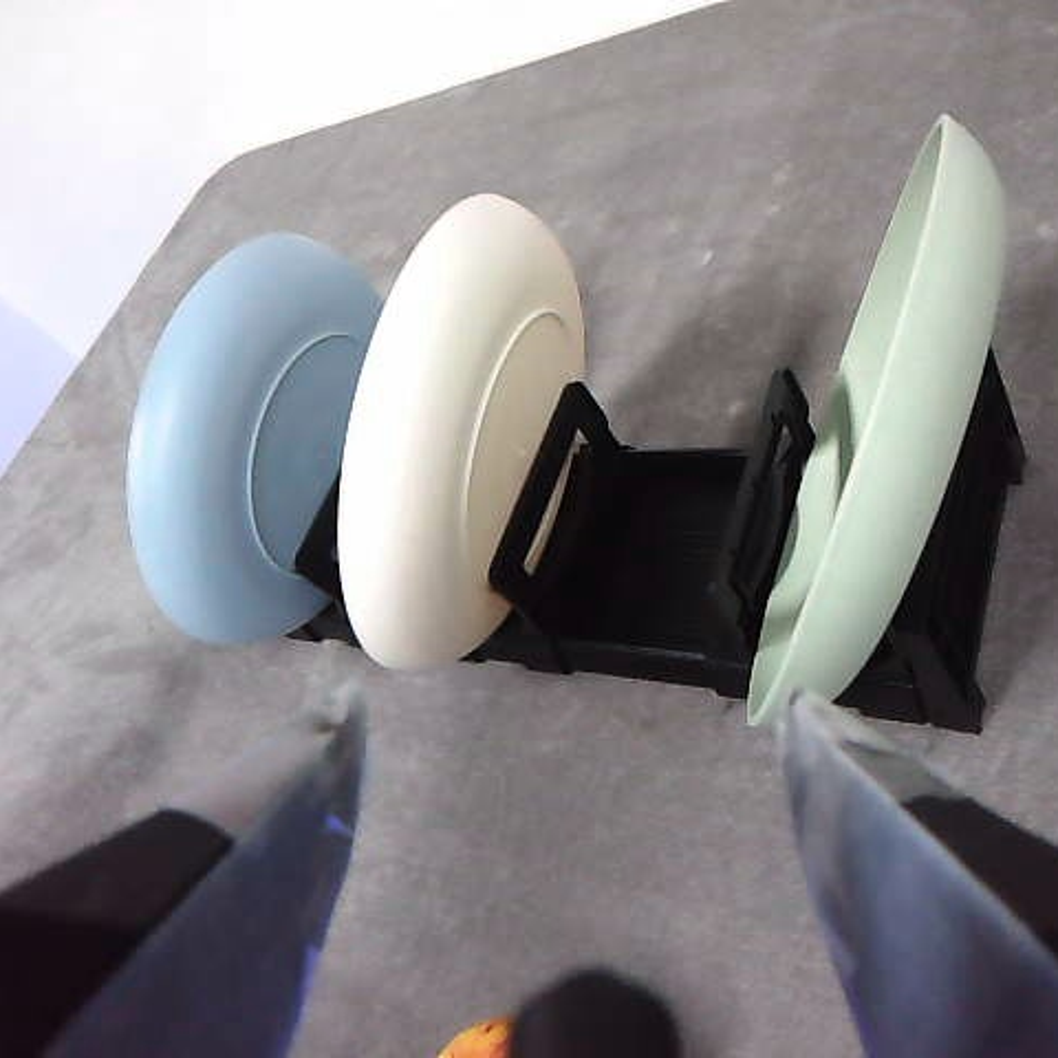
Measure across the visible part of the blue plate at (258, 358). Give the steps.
Actual size ~ 18.8 cm
Opposite edges: (208, 640), (279, 234)
Size in pixels = sqrt((279 - 208)**2 + (640 - 234)**2) = 412 px
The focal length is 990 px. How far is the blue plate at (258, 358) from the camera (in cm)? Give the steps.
Distance from the camera = focal length * actual size / size in pixels = 990 * 18.8 / 412 = 45.2 cm
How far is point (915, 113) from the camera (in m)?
0.545
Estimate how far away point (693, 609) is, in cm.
43.4
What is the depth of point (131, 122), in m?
1.054
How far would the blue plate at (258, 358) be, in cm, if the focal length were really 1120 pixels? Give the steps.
Distance from the camera = focal length * actual size / size in pixels = 1120 * 18.8 / 412 = 51.1 cm
